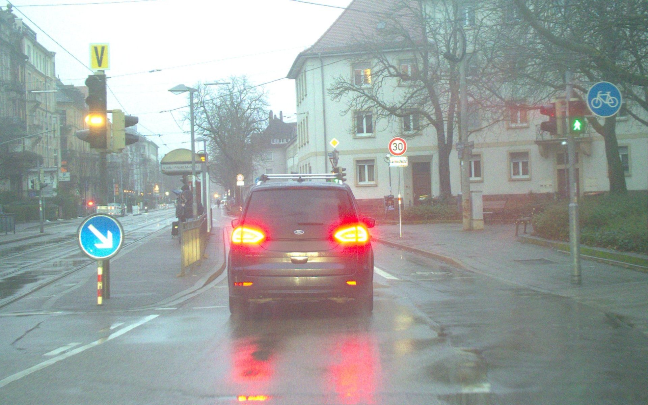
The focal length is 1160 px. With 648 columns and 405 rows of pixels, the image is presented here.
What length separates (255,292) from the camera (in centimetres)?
1367

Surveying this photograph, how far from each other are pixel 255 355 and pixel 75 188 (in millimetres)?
4039

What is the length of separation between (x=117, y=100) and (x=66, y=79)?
777 mm

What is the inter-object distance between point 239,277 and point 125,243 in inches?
121

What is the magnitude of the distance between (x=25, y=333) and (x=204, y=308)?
246 centimetres

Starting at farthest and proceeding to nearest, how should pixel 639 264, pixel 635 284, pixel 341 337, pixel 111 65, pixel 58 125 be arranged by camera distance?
pixel 639 264 > pixel 635 284 > pixel 111 65 > pixel 58 125 > pixel 341 337

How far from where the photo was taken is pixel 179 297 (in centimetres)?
1623

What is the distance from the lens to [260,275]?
44.8 feet

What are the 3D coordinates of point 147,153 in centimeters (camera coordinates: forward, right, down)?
(1618, -243, -62)

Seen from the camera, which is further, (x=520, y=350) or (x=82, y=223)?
(x=82, y=223)

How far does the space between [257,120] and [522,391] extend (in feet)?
28.9

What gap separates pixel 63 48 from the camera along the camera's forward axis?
16.6 metres

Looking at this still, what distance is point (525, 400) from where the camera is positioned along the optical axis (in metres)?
8.44

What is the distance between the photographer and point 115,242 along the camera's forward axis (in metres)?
16.1

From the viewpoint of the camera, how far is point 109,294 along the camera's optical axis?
16.0m

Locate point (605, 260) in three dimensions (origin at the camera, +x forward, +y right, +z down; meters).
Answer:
(22.86, 5.60, 1.22)

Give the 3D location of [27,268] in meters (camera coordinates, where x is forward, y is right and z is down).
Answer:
(15.84, -4.03, 0.95)

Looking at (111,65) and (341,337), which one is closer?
(341,337)

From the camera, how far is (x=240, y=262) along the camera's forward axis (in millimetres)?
16205

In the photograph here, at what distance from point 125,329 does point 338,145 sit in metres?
59.8

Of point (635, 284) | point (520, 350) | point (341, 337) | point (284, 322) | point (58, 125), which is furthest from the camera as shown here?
point (635, 284)

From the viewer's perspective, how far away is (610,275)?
19.2 metres
